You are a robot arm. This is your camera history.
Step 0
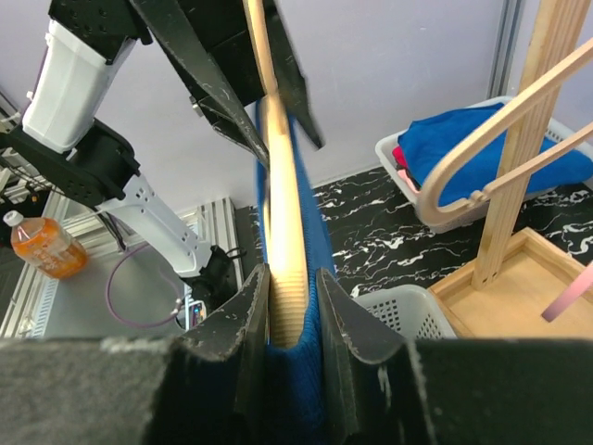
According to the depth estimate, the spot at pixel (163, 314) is 76.6 centimetres from the camera.
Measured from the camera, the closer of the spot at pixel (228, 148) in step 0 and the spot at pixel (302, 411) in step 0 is the spot at pixel (302, 411) in step 0.
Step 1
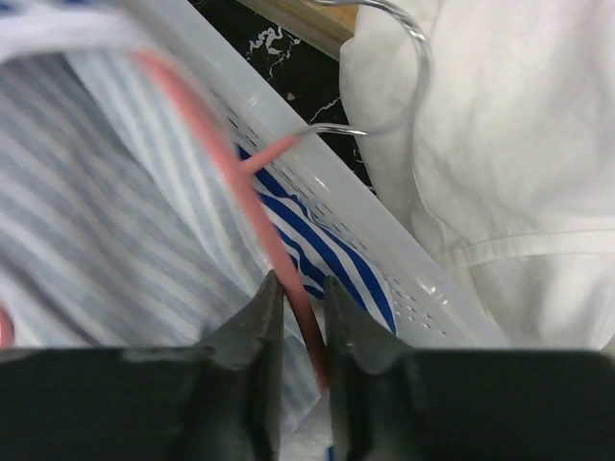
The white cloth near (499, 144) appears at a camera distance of 16.3 centimetres.
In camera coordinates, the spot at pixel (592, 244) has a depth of 15.6 centimetres.
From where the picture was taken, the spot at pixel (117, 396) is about 3.2 centimetres away.
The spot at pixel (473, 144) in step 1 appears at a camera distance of 16.8 centimetres.
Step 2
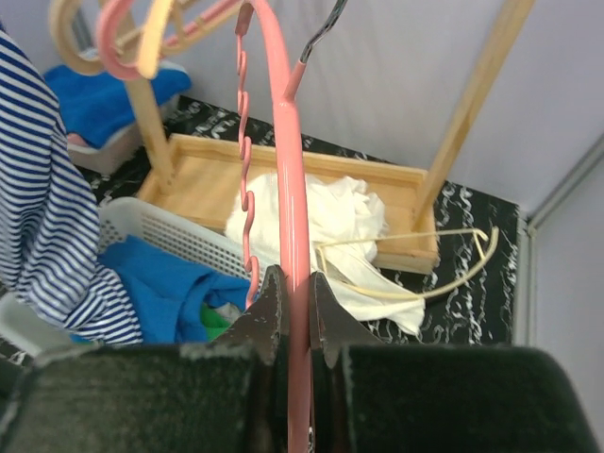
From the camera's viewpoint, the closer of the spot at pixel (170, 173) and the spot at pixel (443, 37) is the spot at pixel (443, 37).
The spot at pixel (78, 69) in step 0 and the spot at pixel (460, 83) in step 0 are 82.1 centimetres apart.
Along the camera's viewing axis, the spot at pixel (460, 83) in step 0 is 87.1 centimetres out.
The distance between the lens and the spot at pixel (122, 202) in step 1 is 13.7 centimetres.
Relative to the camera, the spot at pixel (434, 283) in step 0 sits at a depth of 67.7 centimetres.
